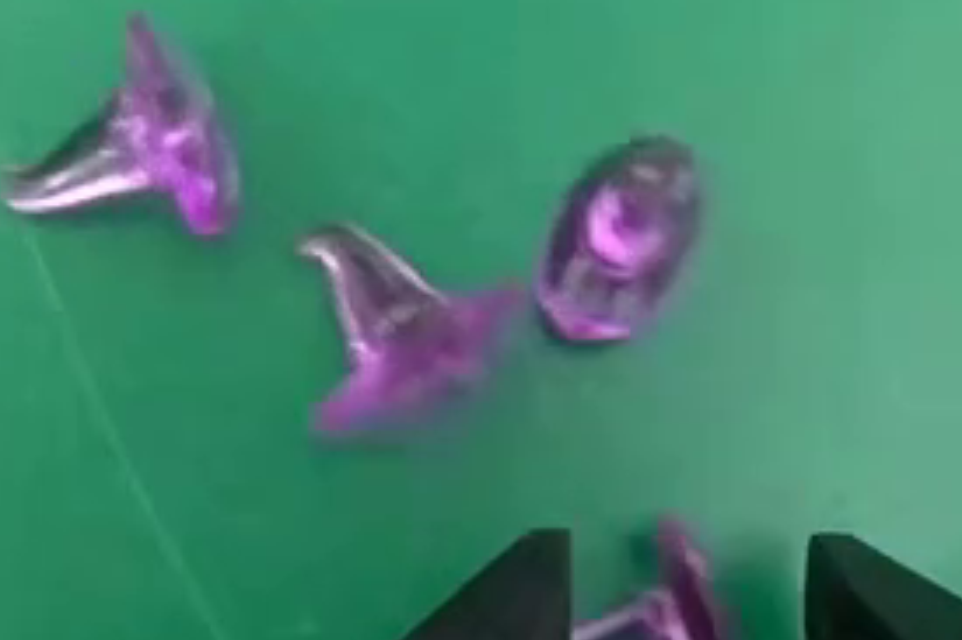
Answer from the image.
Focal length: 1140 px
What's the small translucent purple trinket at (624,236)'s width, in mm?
15 mm
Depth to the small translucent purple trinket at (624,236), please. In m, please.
0.123 m
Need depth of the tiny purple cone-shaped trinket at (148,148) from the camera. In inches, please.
4.7 in
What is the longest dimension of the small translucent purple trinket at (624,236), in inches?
1.0 in
